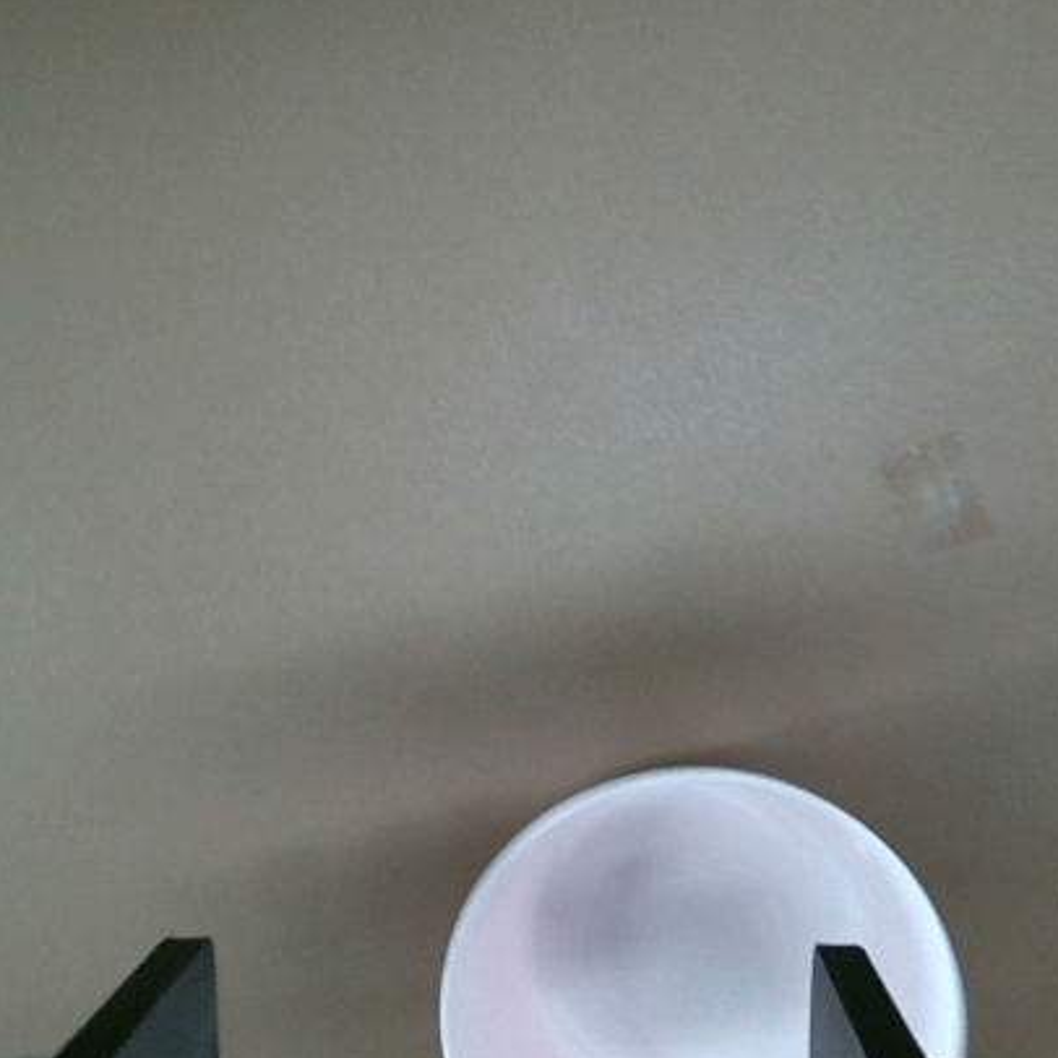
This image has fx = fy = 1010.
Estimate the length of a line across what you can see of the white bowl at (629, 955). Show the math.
Real span: about 12.1 cm
Edge pixels: (441, 982), (960, 982)
Span in pixels = 960 - 441 = 519 px
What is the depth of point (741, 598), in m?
0.27
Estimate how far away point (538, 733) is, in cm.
27.3
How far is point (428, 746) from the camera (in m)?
0.28
